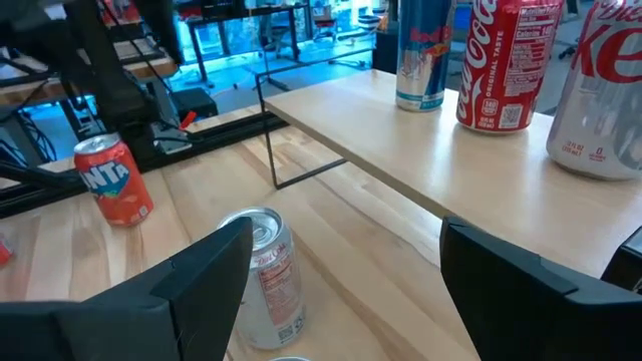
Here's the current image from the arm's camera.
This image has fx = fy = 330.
Of the spot at pixel (507, 163) and the orange-red Fanta can seen at (113, 179), the more distant from the viewpoint is the orange-red Fanta can seen at (113, 179).
Between the spot at pixel (213, 284) and the spot at pixel (370, 145), the one that comes first in depth is the spot at pixel (213, 284).
Measured from the camera, the spot at pixel (277, 136) is 68.9 cm away.
The depth gap between the spot at pixel (570, 327) and the farther spot at pixel (257, 280) is 18.1 cm.
The spot at pixel (511, 259) is at a depth of 7.6 cm.
Taking depth into account, the spot at pixel (570, 327) and the orange-red Fanta can seen at (113, 179) are 48.4 cm apart.
